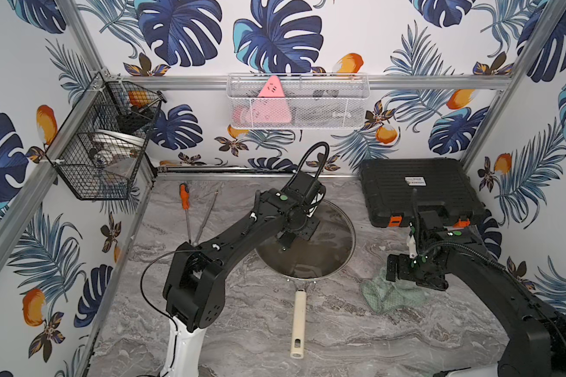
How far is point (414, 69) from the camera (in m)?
0.934
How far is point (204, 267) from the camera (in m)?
0.550
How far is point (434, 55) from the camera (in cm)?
90.5
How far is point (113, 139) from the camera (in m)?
0.804
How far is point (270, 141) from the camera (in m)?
1.158
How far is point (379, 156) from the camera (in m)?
1.216
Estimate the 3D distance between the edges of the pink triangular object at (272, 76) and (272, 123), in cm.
13.1
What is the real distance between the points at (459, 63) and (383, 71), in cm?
21.3
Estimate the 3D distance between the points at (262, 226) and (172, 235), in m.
0.579
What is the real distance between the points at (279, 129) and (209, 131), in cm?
24.4
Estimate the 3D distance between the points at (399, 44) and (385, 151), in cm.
39.1
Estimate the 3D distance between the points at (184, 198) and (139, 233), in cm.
19.1
